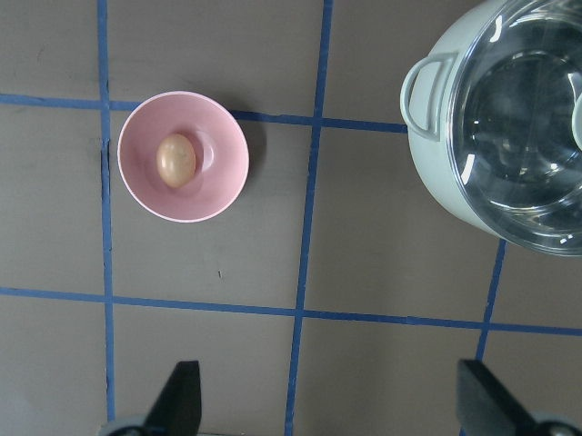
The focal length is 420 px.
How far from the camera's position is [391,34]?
1.498 ft

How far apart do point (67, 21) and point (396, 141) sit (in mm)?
384

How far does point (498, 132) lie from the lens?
42.7 cm

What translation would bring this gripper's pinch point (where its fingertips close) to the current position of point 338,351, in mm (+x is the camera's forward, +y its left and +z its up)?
(384, -45, -116)

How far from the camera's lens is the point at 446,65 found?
0.362 meters

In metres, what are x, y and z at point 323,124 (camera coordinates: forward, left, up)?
(0.478, -0.032, 0.105)

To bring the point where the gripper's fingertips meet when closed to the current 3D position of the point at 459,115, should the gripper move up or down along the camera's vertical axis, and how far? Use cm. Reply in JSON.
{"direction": "up", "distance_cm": 14.5}

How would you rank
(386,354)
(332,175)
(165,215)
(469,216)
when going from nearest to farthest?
(469,216) < (165,215) < (332,175) < (386,354)

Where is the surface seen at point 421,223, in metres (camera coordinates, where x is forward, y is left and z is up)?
(0.505, -0.152, -0.008)

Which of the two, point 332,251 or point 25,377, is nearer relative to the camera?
point 332,251

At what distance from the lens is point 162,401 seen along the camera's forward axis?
0.118 m

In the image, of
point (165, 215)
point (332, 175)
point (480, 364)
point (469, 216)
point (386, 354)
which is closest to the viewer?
point (480, 364)

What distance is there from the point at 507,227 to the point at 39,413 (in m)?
0.625

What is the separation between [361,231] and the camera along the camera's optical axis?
1.663ft

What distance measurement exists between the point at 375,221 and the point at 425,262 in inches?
3.23

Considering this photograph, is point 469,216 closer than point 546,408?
Yes

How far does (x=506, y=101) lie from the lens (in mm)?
419

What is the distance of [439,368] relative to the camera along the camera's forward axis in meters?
0.550

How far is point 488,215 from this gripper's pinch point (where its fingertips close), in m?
0.280

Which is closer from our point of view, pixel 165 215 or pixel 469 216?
pixel 469 216

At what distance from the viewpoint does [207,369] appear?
0.550 meters

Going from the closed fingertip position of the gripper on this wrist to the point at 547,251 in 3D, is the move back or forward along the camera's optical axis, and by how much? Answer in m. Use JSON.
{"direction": "forward", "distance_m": 0.224}

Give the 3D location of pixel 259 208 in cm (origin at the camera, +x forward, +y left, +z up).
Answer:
(50.0, 4.2, 1.0)

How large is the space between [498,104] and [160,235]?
40.0 cm

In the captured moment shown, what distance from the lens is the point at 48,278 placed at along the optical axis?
52.0 cm

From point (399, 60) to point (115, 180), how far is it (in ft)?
1.154

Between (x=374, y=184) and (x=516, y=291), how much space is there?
0.229 meters
